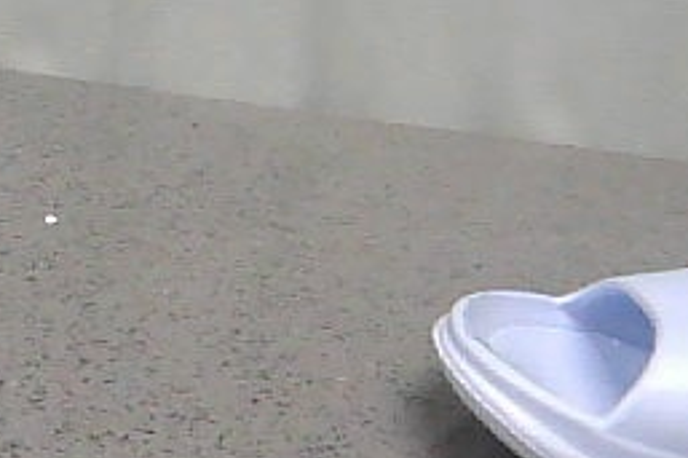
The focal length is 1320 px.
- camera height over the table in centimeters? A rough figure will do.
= 16
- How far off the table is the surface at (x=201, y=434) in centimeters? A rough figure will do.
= 0
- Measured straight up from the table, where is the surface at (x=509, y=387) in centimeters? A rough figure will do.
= 3
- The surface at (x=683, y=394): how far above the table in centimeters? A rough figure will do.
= 4
